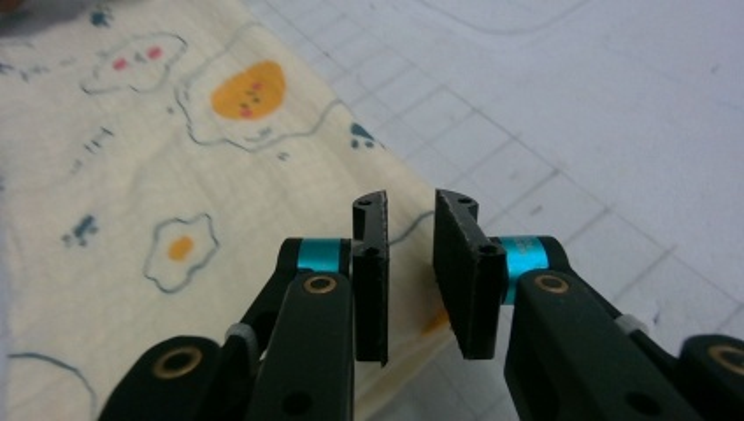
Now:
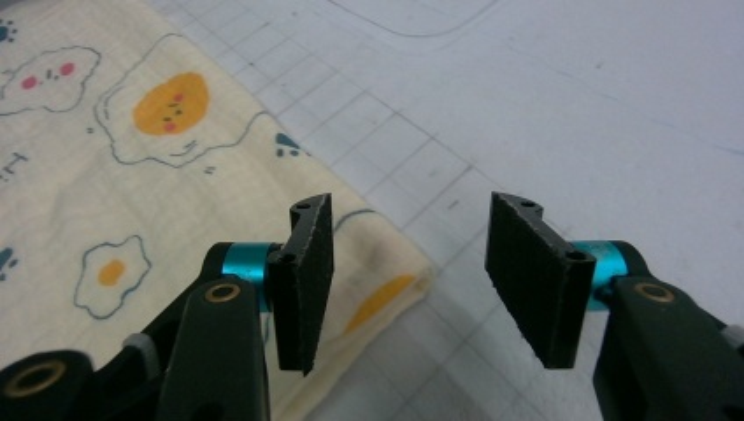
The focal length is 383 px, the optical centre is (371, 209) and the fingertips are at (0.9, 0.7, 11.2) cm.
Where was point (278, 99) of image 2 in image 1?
[352, 89]
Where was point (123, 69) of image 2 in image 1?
[206, 56]
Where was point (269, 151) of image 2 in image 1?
[343, 142]
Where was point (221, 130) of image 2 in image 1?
[297, 119]
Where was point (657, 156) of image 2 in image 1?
out of view
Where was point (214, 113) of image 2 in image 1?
[290, 101]
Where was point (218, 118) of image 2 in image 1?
[294, 107]
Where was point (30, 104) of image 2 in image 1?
[119, 83]
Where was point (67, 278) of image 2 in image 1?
[140, 249]
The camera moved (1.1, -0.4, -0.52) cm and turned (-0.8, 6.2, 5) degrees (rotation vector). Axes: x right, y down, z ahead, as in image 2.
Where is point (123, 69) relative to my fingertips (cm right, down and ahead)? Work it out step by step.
In image 1: (206, 56)
Lens distortion: small, but the parallax is too slight for a reliable depth
Estimated depth ~ 19.8 cm
Right of the camera ~ -13.0 cm
Down from the camera ~ -7.4 cm
From the fingertips = (right, down, depth) - fingertips = (-13.0, -7.4, 19.8) - (0.9, 0.7, 11.2) = (-13.9, -8.1, 8.6) cm
Between the fingers? no
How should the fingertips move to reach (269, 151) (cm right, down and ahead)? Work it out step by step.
In image 1: (343, 142)
Lens distortion: small
Without the rotation = (343, 142) rotated by (0.8, -6.2, -5) degrees = (295, 140)
Shift in x = 295 - 269 = 26 px
Pixels from centre = 295 - 371 = -76 px
Depth = (focal length * move right - pixels from centre * move ahead) / shift = (383 * 1.1 - (-76) * (-0.52)) / 26 = (421.3 - 39.52) / 26 = 381.78 / 26 = 14.7 cm
Right of the camera = (x - centre x) * depth / focal length = (269 - 371) * 14.7 / 383 = -3.9 cm
Down from the camera = (y - centre y) * depth / focal length = (151 - 209) * 14.7 / 383 = -2.2 cm
From the fingertips = (right, down, depth) - fingertips = (-3.9, -2.2, 14.7) - (0.9, 0.7, 11.2) = (-4.8, -2.9, 3.5) cm
Between the fingers? no
